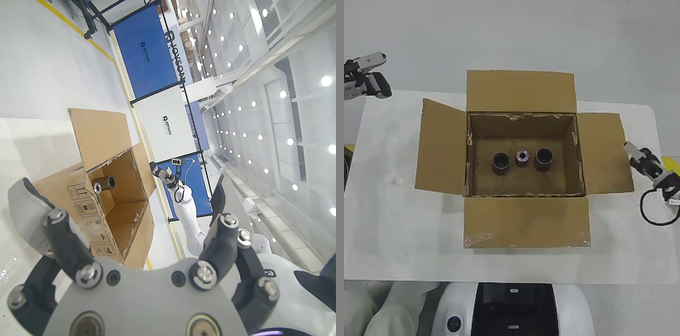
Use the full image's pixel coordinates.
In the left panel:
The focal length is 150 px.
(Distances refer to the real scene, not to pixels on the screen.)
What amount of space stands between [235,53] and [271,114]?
94.08 inches

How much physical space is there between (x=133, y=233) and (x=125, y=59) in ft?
11.798

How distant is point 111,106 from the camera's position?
226.3cm

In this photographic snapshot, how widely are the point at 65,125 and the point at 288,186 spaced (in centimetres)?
638.3

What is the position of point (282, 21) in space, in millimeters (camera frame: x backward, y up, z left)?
(-3564, 3457, -2726)

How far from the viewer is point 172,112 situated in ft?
10.250

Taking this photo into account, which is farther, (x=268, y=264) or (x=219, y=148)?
(x=219, y=148)

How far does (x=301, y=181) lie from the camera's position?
4.716 m

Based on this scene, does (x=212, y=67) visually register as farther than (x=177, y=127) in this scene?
Yes

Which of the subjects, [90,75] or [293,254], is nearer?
[90,75]

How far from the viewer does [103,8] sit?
7.376 feet

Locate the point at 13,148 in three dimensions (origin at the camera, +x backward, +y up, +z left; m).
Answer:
(-0.281, 0.044, 0.338)

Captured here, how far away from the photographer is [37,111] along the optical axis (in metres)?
0.980

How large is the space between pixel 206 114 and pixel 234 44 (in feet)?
8.625

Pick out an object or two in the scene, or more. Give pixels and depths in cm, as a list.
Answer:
- box (117, 203): 62.9 cm

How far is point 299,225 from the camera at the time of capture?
4866mm

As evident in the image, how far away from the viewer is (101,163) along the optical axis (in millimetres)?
342

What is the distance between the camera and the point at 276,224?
5304mm
